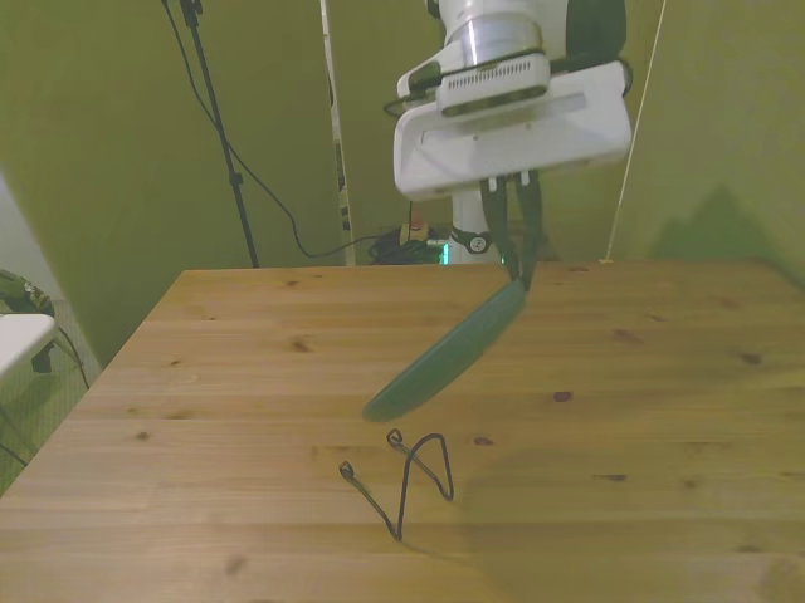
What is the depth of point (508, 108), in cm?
41.4
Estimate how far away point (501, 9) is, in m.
0.396
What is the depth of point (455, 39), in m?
0.411
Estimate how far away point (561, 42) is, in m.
0.476
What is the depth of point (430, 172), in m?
0.430
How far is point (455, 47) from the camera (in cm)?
40.9
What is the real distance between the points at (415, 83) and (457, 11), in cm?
6.8
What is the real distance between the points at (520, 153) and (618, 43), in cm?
19.2
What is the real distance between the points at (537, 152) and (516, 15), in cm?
11.2
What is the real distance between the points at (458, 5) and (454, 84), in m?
0.065
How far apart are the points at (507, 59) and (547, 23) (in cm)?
11.8
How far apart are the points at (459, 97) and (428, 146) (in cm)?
4.9
